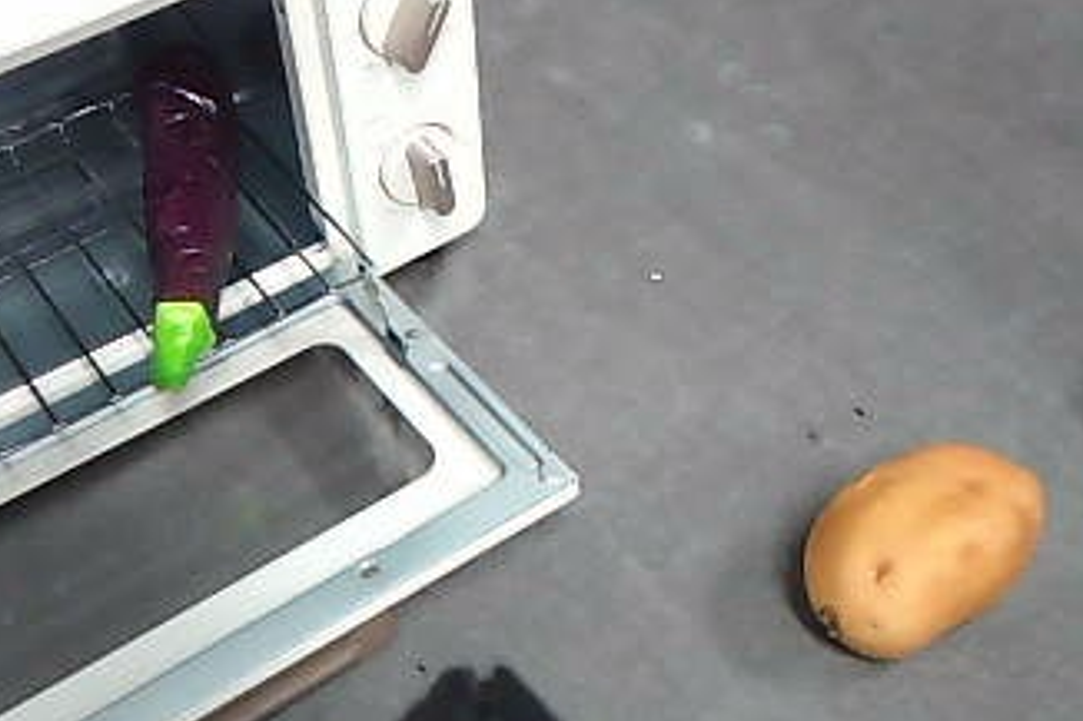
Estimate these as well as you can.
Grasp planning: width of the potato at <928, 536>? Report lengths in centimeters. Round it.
Around 6cm, I'd say.
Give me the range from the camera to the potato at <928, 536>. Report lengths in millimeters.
I'd say 519mm.
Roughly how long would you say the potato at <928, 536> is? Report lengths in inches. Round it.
I'd guess 4in.
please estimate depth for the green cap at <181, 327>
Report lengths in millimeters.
About 538mm from the camera.
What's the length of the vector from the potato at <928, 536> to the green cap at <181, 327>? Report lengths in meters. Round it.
Around 0.27m, point to point.
